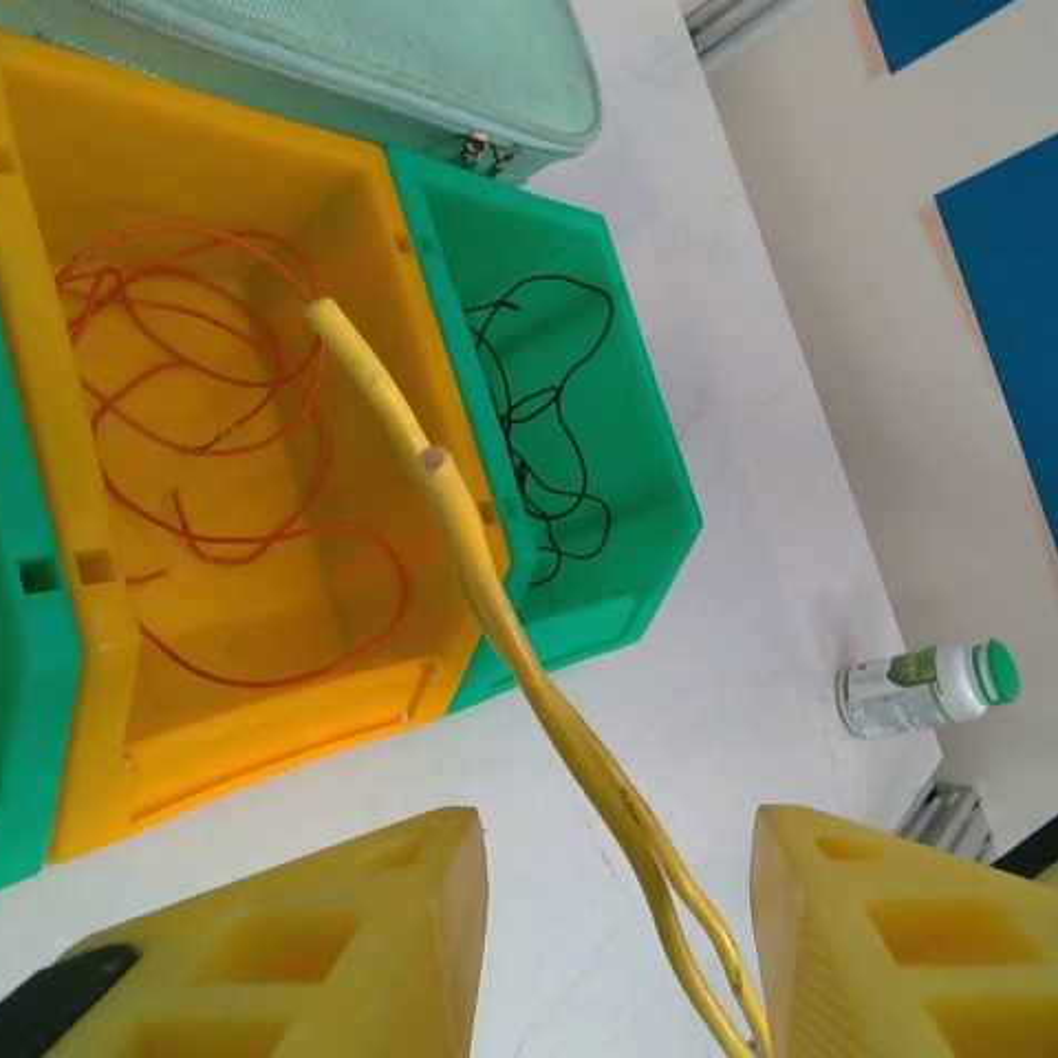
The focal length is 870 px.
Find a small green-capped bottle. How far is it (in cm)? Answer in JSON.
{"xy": [929, 686], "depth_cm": 54.9}
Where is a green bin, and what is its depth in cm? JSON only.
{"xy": [657, 521], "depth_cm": 36.5}
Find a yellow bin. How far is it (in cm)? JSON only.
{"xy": [29, 243], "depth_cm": 17.8}
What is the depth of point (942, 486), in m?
0.745
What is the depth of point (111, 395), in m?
0.260
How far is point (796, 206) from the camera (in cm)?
78.8
